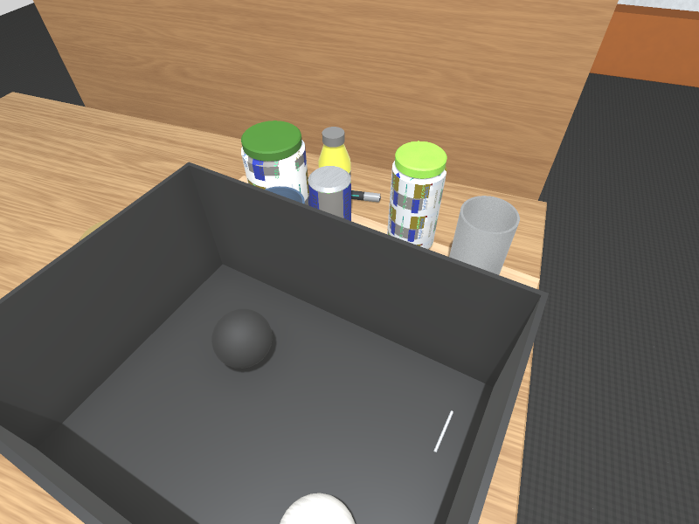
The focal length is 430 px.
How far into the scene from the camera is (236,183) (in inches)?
18.29

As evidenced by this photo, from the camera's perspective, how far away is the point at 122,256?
44.9 centimetres

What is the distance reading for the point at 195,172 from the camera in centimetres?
48.9

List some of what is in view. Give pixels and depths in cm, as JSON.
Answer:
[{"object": "mug", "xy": [482, 242], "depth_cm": 50.6}, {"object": "battery", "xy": [365, 196], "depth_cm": 69.6}, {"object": "jar", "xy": [416, 192], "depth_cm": 53.4}]

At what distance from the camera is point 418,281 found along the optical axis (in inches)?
16.62

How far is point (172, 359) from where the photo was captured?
50.7 centimetres

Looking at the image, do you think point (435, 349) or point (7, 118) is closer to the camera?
point (435, 349)

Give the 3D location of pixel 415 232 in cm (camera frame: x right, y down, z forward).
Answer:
(9.0, -4.0, 58.4)

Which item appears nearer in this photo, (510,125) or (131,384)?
(131,384)

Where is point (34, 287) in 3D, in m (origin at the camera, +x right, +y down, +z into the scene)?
(-0.277, 0.023, 0.377)

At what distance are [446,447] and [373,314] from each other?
159mm

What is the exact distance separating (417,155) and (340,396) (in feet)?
0.991

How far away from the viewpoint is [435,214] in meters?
0.575

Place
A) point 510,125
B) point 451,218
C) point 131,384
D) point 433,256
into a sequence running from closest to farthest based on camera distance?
point 433,256
point 131,384
point 451,218
point 510,125

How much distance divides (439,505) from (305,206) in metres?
0.313

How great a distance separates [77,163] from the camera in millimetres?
786

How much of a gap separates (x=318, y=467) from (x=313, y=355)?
0.125 metres

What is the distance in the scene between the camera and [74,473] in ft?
1.387
